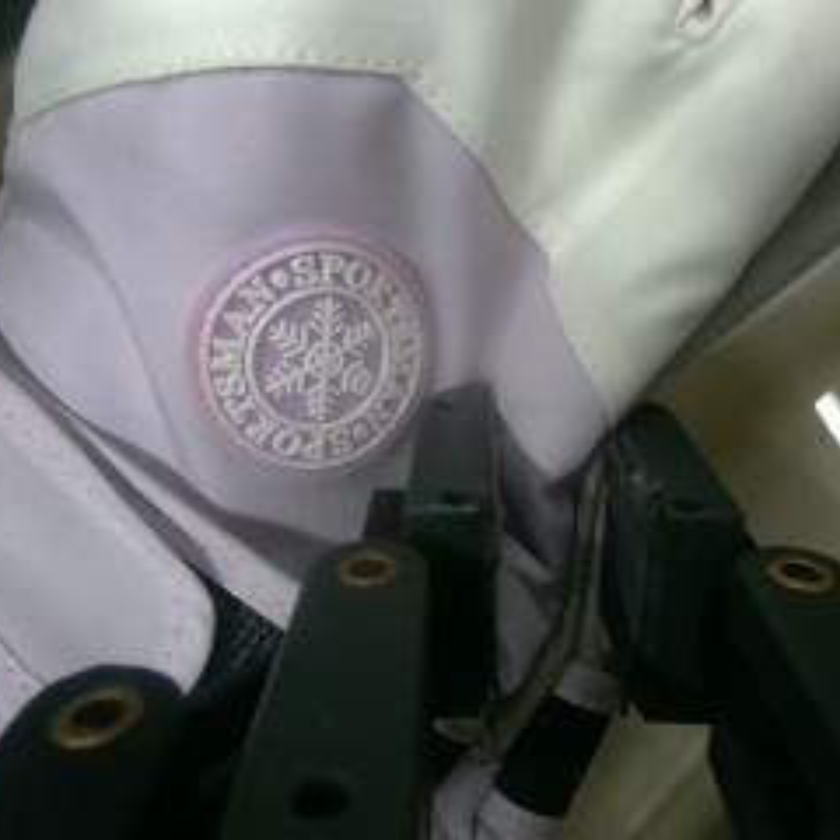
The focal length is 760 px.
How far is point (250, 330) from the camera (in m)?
0.08
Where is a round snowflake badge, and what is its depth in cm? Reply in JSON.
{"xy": [320, 351], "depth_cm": 8.5}
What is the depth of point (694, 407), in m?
0.17
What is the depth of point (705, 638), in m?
0.08
